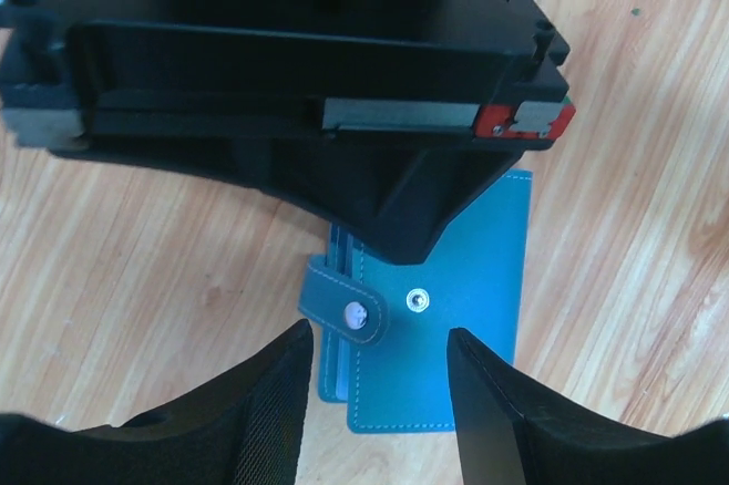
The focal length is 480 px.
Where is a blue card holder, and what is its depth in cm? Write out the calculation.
Pixel: (384, 370)
Endpoints: (299, 301), (519, 301)
Size in pixels = 519 - 299 = 220 px
Actual size ~ 8.7 cm
Depth = focal length * actual size / size in pixels = 480 * 8.7 / 220 = 19.0 cm
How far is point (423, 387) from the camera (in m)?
0.184
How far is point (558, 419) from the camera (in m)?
0.075
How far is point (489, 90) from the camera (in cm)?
8.2
